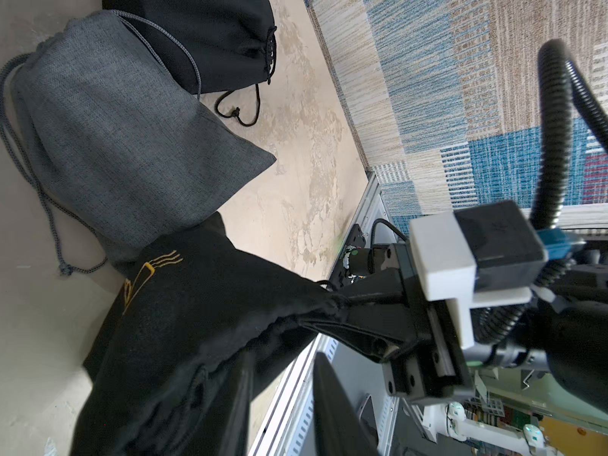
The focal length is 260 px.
In camera coordinates, pixel (464,190) has a depth of 731 millimetres.
In camera coordinates, pixel (439,244) has a depth of 129 millimetres.
In camera coordinates, pixel (401,329) has a depth of 179 millimetres.
In camera coordinates, pixel (357,196) has a depth of 692 millimetres.
In camera coordinates, pixel (584,366) has a depth of 165 millimetres.
